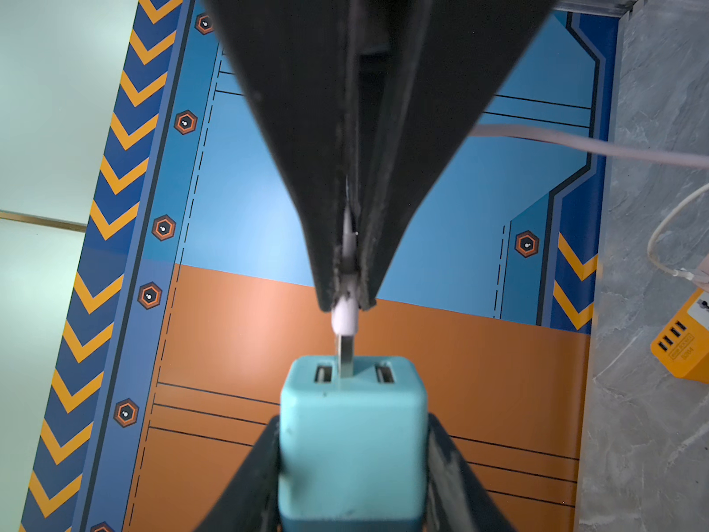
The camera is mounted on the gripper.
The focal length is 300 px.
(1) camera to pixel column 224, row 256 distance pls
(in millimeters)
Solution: 555
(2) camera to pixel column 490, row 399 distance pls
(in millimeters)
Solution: 529
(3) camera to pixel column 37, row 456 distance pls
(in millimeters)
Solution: 538
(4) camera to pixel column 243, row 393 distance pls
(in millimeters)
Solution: 534
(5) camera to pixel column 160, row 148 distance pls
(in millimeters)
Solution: 573
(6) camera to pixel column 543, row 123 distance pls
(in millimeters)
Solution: 564
